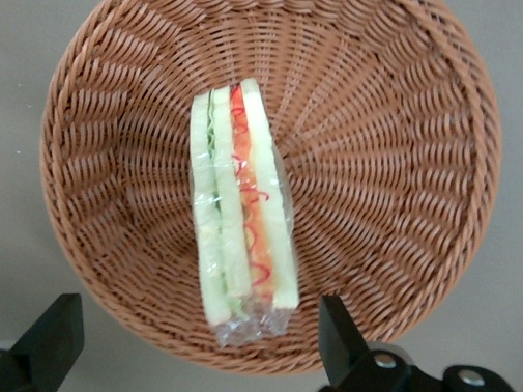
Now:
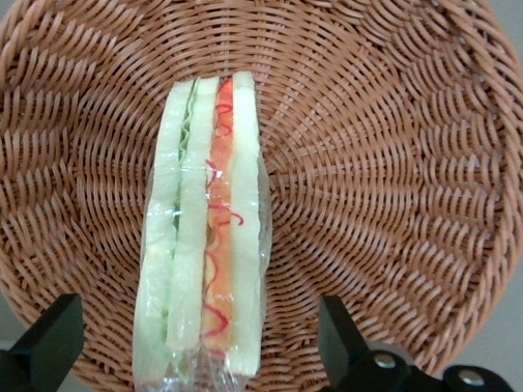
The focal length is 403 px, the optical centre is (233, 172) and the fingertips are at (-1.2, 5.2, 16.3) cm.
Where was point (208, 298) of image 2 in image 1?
[253, 257]
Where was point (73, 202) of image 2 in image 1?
[126, 208]
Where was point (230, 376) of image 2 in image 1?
[278, 311]
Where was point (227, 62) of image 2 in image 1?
[233, 73]
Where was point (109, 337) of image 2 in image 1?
[175, 311]
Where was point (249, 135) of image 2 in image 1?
[261, 129]
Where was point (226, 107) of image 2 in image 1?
[239, 109]
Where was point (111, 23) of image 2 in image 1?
[135, 57]
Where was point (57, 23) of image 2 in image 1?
[95, 67]
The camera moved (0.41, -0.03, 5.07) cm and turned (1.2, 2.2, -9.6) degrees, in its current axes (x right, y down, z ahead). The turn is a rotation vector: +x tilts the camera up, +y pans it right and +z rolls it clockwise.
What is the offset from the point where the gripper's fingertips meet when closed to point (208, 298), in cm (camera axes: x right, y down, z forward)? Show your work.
In image 1: (253, 257)
Lens distortion: small
Without the rotation = (253, 257) rotated by (-1.2, -2.2, 9.6) degrees = (222, 267)
Shift in y = 267 - 298 = -31 px
Pixels from centre = 267 - 172 = 95 px
Depth = (focal length * move down - pixels from centre * move ahead) / shift = (403 * (-0.03) - 95 * 5.07) / (-31) = (-12.09 - 481.65) / (-31) = -493.74 / (-31) = 15.9 cm
Right of the camera = (x - centre x) * depth / focal length = (208 - 233) * 15.9 / 403 = -1.0 cm
Down from the camera = (y - centre y) * depth / focal length = (298 - 172) * 15.9 / 403 = 5.0 cm
Offset = (right, down, depth) - fingertips = (-1.0, 5.0, 15.9) - (-1.2, 5.2, 16.3) = (0.2, -0.2, -0.4) cm
Between the fingers? yes
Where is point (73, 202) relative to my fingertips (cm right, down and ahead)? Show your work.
In image 1: (126, 208)
Lens distortion: small
Without the rotation = (126, 208) rotated by (-1.2, -2.2, 9.6) degrees = (104, 197)
Shift in x = 104 - 73 = 31 px
Pixels from centre = 104 - 233 = -129 px
Depth = (focal length * move right - pixels from centre * move ahead) / shift = (403 * 0.41 - (-129) * 5.07) / 31 = (165.23 - (-654.03)) / 31 = 819.26 / 31 = 26.4 cm
Right of the camera = (x - centre x) * depth / focal length = (73 - 233) * 26.4 / 403 = -10.5 cm
Down from the camera = (y - centre y) * depth / focal length = (202 - 172) * 26.4 / 403 = 2.0 cm
Offset = (right, down, depth) - fingertips = (-10.5, 2.0, 26.4) - (-1.2, 5.2, 16.3) = (-9.3, -3.2, 10.1) cm
Between the fingers? no
